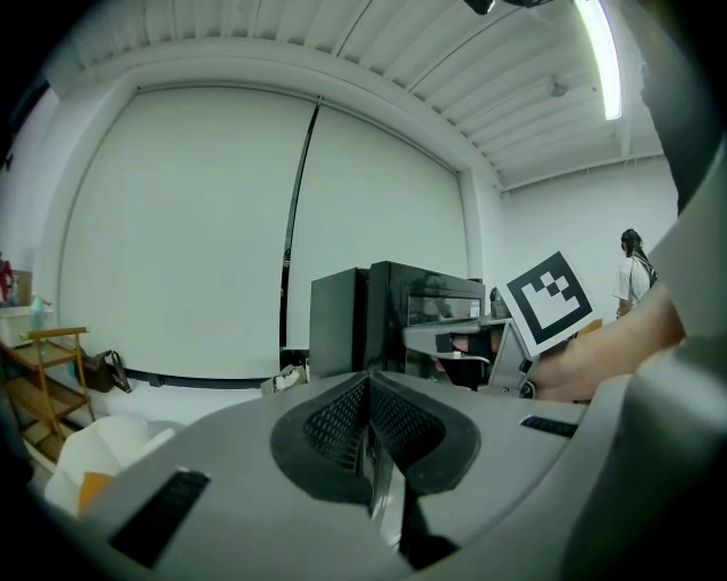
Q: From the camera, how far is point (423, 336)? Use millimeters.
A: About 178 mm.
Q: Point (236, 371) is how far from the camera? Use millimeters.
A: Point (236, 371) sits about 767 mm away.
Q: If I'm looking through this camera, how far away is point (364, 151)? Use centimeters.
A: 113.1 cm or so.
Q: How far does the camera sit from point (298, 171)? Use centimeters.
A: Its depth is about 90.9 cm.
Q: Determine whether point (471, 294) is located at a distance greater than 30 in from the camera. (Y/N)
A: N
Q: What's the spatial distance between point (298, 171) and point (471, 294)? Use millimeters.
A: Close to 1146 mm.
